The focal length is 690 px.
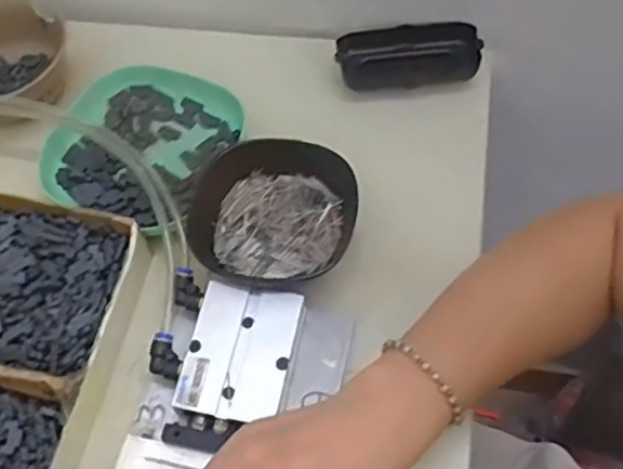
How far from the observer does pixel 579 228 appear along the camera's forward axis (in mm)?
382

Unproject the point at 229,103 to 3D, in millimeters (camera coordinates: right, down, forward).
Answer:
(-62, -99, 521)

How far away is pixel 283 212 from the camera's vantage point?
47.3 cm

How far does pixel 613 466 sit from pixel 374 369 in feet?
2.10

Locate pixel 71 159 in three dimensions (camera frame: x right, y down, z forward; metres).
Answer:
(-0.182, -0.057, 0.518)

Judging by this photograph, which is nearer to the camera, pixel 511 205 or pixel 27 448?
pixel 27 448

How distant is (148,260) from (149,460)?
145 mm

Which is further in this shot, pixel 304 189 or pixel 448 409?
pixel 304 189

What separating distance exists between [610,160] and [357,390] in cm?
38.3

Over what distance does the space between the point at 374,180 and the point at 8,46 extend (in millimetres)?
329

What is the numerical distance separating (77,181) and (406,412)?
11.89 inches

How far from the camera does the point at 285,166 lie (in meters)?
0.48

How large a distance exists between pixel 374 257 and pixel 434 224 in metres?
0.06

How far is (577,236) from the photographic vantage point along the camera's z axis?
0.38 metres

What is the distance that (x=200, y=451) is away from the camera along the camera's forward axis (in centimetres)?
39.2

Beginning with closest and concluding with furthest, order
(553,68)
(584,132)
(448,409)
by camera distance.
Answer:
(448,409), (553,68), (584,132)

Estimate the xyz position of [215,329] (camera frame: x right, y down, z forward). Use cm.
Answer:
(-5.9, 5.8, 42.3)

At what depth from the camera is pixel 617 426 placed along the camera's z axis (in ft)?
2.82

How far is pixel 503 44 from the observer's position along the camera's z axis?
53.0cm

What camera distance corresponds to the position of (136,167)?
1.493 feet

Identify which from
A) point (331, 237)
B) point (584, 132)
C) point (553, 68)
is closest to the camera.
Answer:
point (331, 237)

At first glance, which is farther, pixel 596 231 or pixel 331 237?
pixel 331 237

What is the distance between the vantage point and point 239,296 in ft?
1.41
